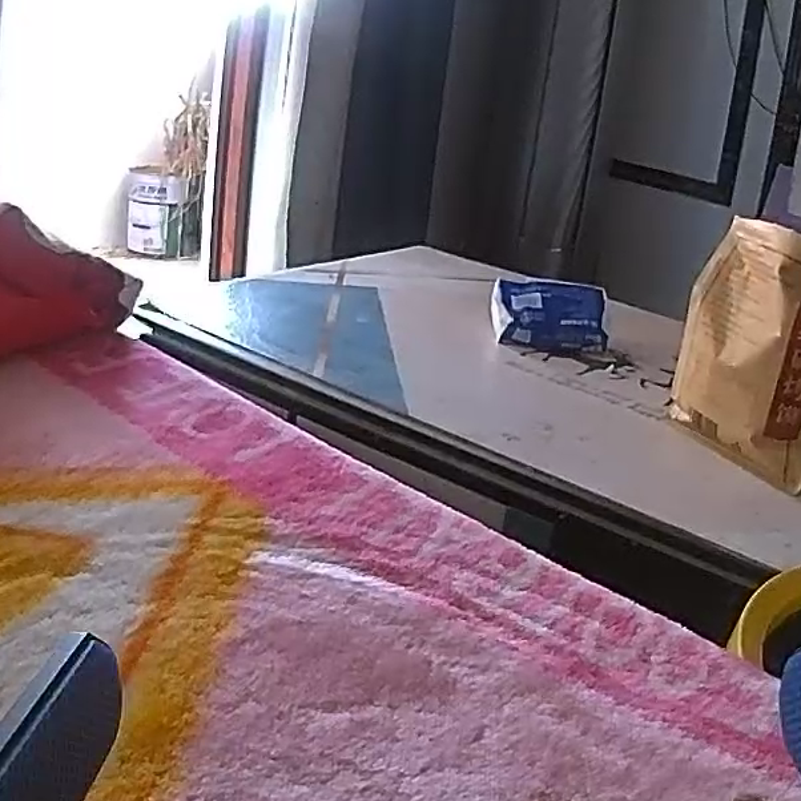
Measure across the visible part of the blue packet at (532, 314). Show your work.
Actual size ≈ 15.7 cm
Opposite edges: (491, 313), (602, 317)
Apparent size = sqrt((602 - 491)^2 + (317 - 313)^2) = 111 px
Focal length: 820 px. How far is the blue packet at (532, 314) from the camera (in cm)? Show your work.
Depth = focal length * actual size / apparent size = 820 * 15.7 / 111 = 116.0 cm
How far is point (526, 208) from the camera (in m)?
2.29
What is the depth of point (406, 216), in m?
2.16
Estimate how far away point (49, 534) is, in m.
0.33
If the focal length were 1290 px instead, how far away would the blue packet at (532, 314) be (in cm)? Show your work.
Depth = focal length * actual size / apparent size = 1290 * 15.7 / 111 = 182.5 cm
